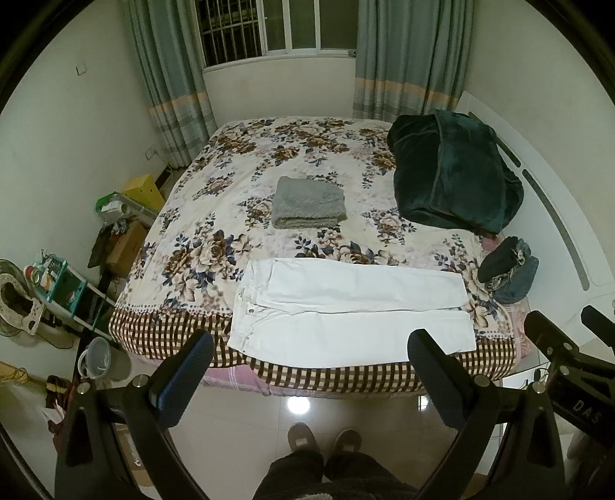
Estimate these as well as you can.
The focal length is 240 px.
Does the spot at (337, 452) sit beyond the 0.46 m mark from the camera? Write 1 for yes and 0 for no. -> 1
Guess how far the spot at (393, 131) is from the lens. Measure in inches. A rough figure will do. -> approx. 49 in
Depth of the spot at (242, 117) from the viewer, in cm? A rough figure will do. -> approx. 197 cm
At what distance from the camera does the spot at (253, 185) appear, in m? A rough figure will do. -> approx. 1.21 m
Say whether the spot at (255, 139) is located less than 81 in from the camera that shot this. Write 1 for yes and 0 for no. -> 1
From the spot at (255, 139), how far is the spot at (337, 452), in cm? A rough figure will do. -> approx. 199 cm
